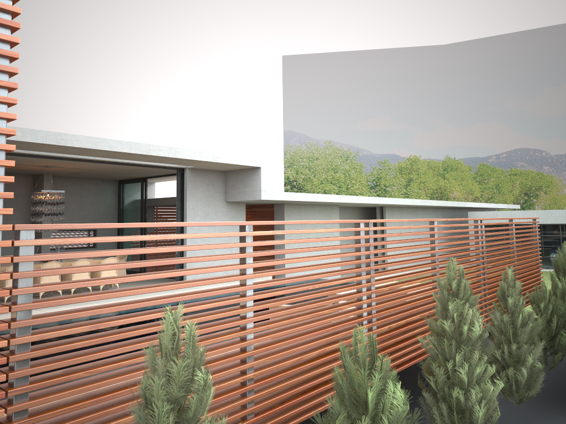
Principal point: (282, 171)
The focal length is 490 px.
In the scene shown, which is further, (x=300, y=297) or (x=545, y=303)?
(x=545, y=303)

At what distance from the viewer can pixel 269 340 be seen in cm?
421

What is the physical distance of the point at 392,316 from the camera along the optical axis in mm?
5621

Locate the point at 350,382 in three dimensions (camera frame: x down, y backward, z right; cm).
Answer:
(158, -366, 51)

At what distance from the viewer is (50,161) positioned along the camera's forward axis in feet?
39.0

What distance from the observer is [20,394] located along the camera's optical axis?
2595 millimetres

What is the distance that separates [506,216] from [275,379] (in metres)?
23.1

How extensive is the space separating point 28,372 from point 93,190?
1492 cm

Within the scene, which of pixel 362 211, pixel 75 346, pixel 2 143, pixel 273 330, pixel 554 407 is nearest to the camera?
pixel 2 143

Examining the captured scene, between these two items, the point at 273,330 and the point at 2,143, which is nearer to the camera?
the point at 2,143

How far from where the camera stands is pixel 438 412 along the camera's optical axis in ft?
16.0

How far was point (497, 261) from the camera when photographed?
28.2 ft

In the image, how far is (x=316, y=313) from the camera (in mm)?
4531

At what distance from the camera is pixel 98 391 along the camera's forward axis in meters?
3.00

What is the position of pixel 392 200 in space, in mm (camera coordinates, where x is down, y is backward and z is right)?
(1182, -19464, 4372)

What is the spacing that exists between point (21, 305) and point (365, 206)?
20.5 metres

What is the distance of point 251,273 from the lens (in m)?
3.98

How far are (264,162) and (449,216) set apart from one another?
1703 cm

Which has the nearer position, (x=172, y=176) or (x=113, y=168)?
(x=113, y=168)

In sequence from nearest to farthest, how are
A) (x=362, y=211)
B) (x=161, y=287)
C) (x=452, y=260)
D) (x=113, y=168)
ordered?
(x=161, y=287) → (x=452, y=260) → (x=113, y=168) → (x=362, y=211)

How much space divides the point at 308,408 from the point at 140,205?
1300 centimetres

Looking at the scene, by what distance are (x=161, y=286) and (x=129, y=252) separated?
0.35 metres

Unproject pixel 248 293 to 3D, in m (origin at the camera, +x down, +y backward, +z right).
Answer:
(0.99, -3.93, -0.28)
